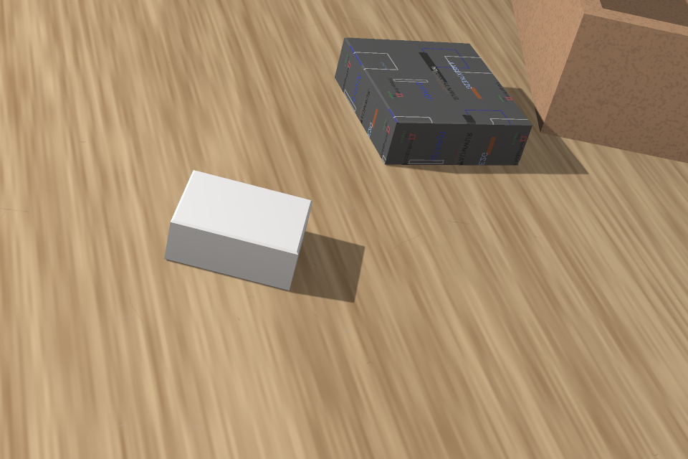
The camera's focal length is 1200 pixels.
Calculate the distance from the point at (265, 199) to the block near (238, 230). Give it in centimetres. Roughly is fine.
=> About 3cm.
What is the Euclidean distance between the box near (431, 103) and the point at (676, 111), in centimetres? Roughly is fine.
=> About 15cm apart.
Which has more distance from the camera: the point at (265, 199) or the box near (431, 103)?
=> The more distant is the box near (431, 103).
